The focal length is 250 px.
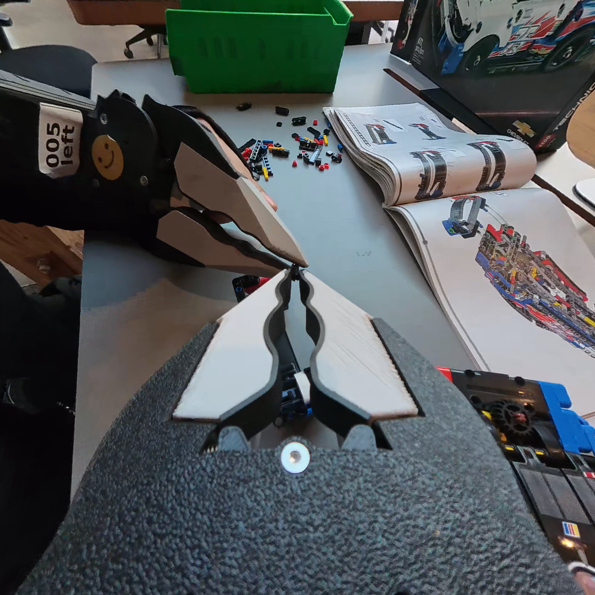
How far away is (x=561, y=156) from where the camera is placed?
40.3 cm

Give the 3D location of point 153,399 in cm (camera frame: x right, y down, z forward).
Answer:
(-3.8, 2.7, 6.7)

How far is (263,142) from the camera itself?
0.372m

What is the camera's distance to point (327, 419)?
74mm

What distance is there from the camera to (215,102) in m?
0.436

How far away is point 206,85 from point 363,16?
46.6 centimetres

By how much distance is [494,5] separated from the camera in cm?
39.8

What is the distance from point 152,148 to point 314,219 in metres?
0.184

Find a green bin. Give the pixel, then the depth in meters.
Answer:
(257, 48), 0.404 meters

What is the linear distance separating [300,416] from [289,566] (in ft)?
0.418

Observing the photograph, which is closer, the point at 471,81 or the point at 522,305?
the point at 522,305

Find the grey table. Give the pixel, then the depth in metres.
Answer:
[338, 225], 0.295 metres

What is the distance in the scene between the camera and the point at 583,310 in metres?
0.246

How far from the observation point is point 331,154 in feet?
1.204

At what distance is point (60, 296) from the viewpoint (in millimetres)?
347

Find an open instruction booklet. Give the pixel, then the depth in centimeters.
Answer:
(483, 225), 27.1 centimeters

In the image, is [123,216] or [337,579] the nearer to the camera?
[337,579]

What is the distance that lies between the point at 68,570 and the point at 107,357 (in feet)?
0.664

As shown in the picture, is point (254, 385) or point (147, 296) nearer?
point (254, 385)

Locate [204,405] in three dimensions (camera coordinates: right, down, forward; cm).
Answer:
(-2.4, 2.8, 6.6)
